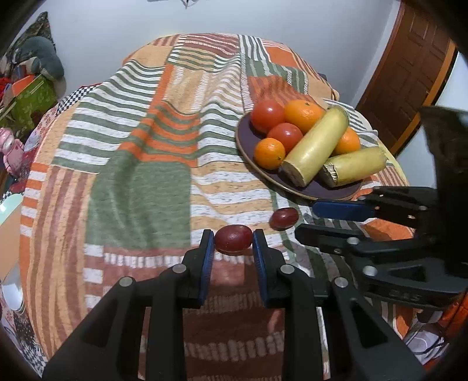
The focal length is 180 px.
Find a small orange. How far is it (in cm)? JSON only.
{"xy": [268, 152], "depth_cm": 17.5}
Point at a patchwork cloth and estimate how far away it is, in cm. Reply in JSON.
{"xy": [142, 166], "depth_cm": 17.3}
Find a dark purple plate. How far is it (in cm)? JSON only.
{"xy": [247, 138], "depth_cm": 21.7}
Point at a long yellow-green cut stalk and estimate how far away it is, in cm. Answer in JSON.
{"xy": [303, 163], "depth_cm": 16.4}
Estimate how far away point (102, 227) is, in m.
0.12
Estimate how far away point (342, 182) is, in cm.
18.1
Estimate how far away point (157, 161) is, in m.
0.18
